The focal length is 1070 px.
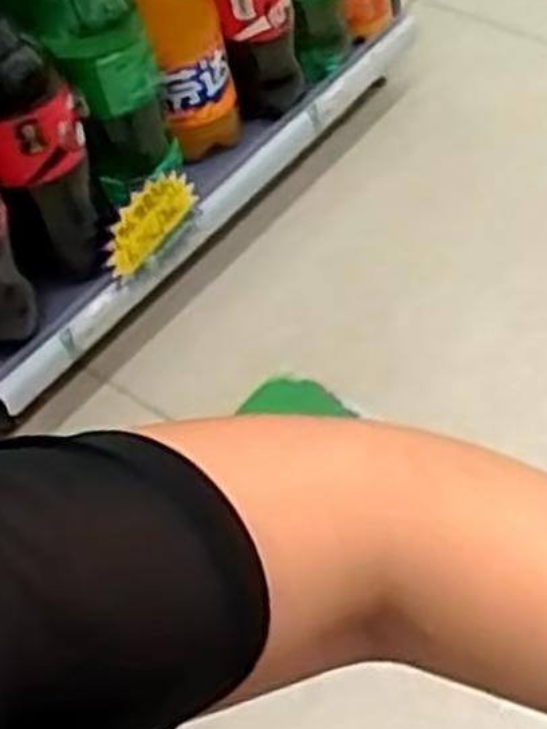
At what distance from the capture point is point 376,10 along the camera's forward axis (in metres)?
1.363

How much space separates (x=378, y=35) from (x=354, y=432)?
3.896 ft

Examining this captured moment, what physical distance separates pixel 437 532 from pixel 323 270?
3.776 feet

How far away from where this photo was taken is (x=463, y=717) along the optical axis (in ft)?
3.121

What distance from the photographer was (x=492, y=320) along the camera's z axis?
1.269 metres

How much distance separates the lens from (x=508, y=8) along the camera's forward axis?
1767 mm

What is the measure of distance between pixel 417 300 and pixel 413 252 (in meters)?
0.074

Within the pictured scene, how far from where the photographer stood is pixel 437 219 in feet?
4.684

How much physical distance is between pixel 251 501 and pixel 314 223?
1168 mm

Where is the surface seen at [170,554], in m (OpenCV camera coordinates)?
(-0.023, 0.043, 0.258)

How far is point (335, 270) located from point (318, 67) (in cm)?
26.4

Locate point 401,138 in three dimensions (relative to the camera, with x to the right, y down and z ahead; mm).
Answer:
(181, -320, 1486)

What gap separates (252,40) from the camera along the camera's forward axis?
4.042ft

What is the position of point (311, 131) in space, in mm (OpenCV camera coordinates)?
(49, -295, 1344)

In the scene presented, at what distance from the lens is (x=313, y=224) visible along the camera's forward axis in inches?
56.50

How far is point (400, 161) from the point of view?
4.810 ft

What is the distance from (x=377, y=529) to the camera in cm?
28.4
